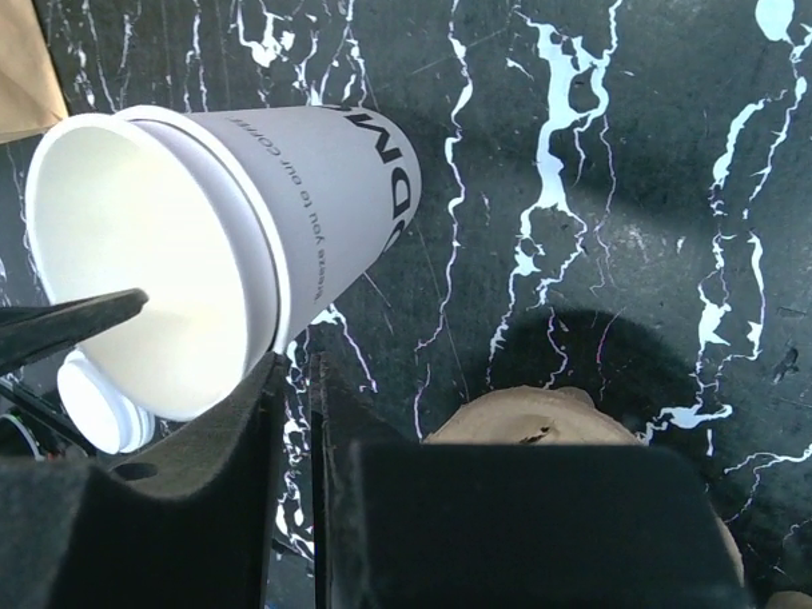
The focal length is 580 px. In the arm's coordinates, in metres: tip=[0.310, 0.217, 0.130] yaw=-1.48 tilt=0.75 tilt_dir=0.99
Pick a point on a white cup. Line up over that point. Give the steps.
White cup: at (234, 211)
Spot straight below the gripper: (469, 238)
Gap right in the picture ~ -0.016 m
Gap up in the picture ~ 0.039 m
Picture right, in the arm's axes = (cos(yaw), sin(yaw)) = (cos(-1.48), sin(-1.48)) = (0.091, -0.996)
Picture up, in the arm's axes = (-sin(yaw), cos(yaw)) = (0.996, 0.091)
Move = gap right * picture right + gap up * picture up = -0.016 * (0.091, -0.996) + 0.039 * (0.996, 0.091) = (0.037, 0.019) m
Goal = tip + move = (0.310, 0.217) + (0.037, 0.019) = (0.347, 0.236) m
Length of the move = sqrt(0.037**2 + 0.019**2) = 0.042 m
Lined up before moving (within 0.02 m)? 0.042 >= 0.02, so no
